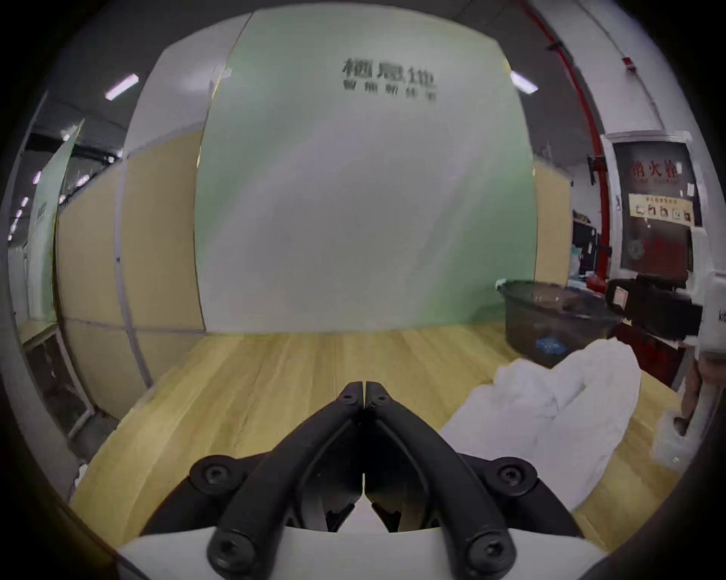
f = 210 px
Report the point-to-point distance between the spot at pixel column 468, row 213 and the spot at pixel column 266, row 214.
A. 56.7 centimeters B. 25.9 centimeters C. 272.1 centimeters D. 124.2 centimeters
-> A. 56.7 centimeters
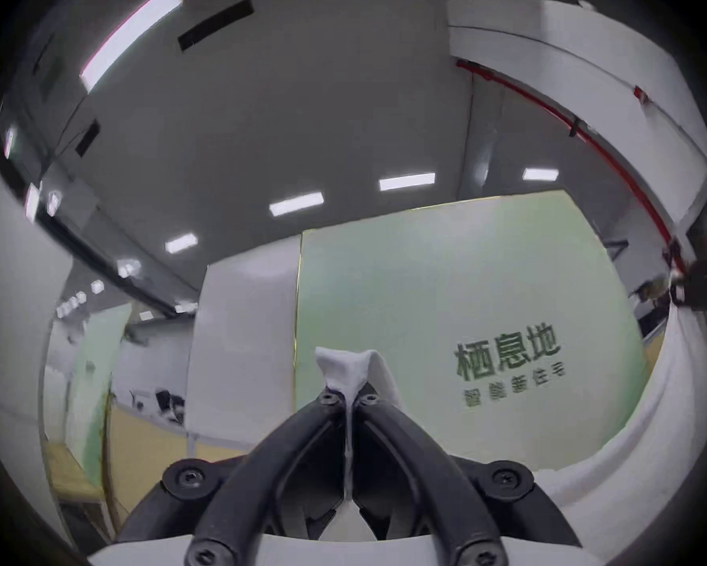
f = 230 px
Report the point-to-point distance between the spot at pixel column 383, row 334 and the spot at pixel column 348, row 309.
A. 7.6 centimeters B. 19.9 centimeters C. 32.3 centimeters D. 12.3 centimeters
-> D. 12.3 centimeters
